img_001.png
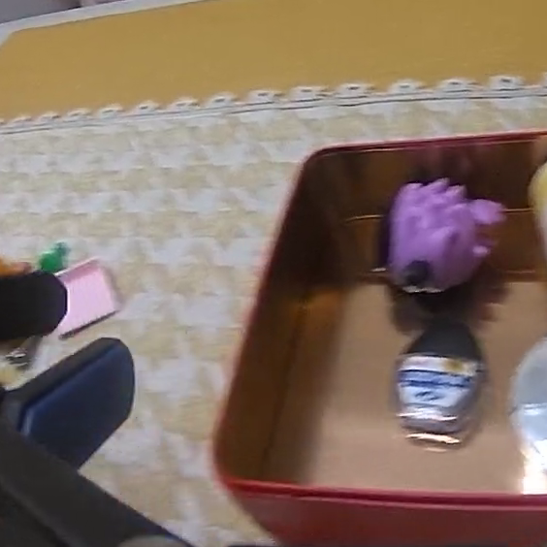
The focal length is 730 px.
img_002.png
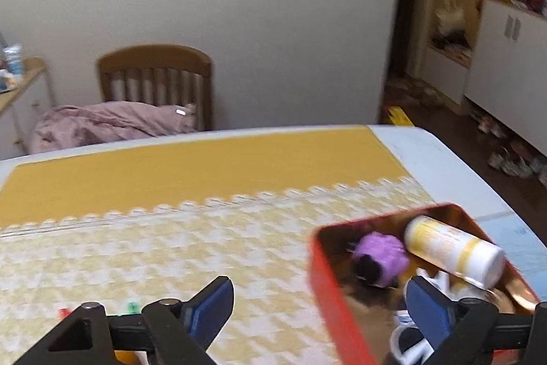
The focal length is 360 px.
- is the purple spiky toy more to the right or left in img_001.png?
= right
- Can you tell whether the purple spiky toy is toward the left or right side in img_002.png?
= right
